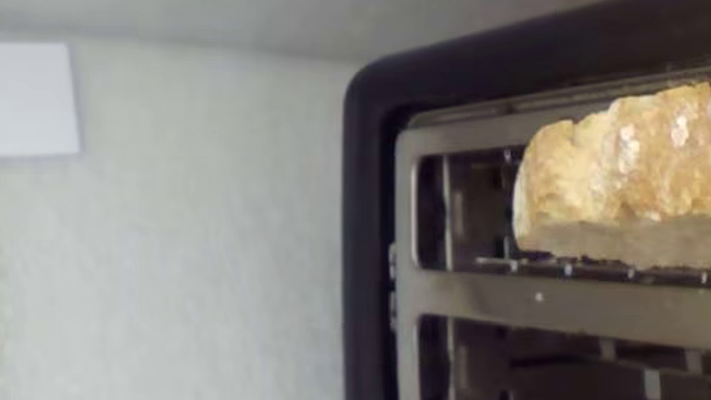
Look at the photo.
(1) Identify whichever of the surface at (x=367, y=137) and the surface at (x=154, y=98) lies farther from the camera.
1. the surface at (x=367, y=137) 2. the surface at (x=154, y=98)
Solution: 2
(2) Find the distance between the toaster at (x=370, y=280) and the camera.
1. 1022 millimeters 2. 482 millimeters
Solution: 2
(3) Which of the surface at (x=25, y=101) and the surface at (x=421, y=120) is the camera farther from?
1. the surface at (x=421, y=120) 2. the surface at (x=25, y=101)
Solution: 2
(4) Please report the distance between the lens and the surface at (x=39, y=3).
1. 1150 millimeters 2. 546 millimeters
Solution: 2
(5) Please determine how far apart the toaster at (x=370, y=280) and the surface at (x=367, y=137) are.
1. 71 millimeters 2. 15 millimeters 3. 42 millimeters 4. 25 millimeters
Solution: 1
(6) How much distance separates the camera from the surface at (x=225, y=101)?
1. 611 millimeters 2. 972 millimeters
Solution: 1
